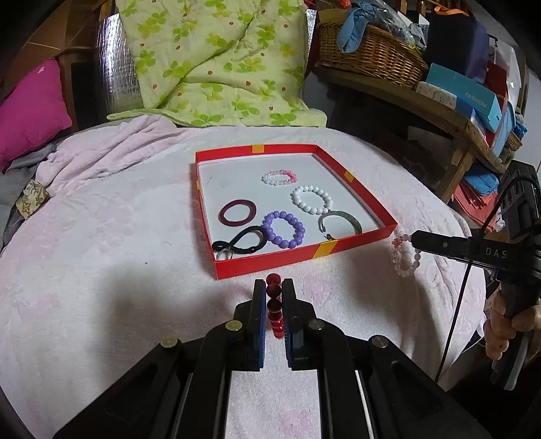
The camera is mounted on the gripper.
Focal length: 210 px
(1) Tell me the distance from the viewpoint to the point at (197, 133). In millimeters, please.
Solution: It's about 516 millimeters away.
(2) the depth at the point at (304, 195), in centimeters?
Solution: It's about 32.5 centimeters away.
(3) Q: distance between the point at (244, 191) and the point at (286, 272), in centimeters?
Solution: It's about 15.2 centimeters.
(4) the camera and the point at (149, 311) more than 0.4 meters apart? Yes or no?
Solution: no
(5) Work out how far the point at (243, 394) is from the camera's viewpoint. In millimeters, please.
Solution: Estimated at 137 millimeters.
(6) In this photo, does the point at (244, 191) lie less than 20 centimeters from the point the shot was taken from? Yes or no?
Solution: no
